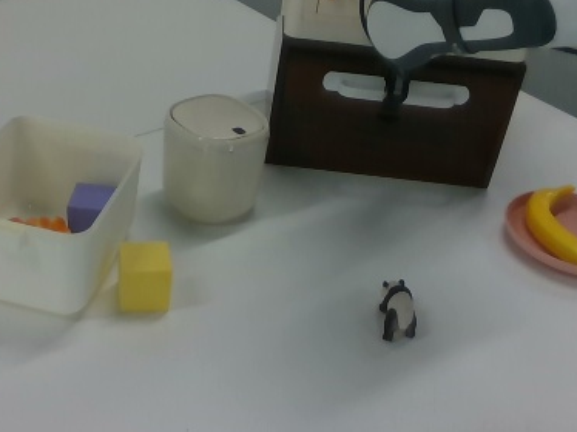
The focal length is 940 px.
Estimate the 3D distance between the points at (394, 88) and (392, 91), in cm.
0.4
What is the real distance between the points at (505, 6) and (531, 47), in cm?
4.5
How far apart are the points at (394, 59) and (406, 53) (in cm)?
2.5
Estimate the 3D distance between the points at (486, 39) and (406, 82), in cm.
36.6
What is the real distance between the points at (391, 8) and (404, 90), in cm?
24.2
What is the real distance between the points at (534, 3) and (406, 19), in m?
0.16
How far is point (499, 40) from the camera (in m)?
0.89
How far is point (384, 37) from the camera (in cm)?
101.4
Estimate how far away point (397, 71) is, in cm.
122.1
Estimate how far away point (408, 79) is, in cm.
126.1
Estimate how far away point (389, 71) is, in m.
1.26
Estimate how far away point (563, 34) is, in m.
0.84
